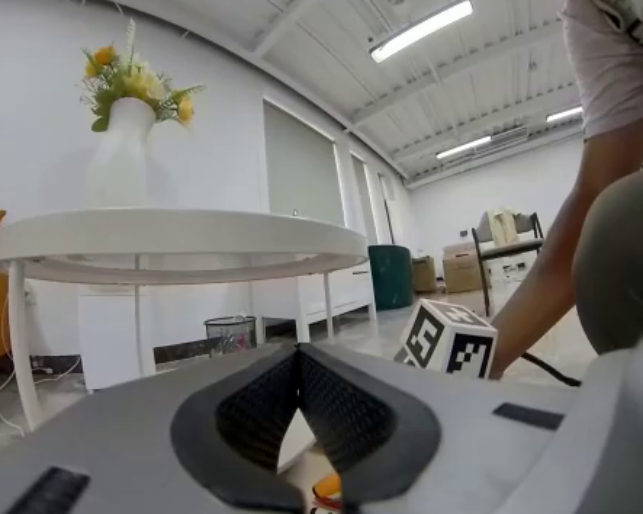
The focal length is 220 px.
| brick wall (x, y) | Brick wall not visible. |
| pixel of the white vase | x=125, y=144 |
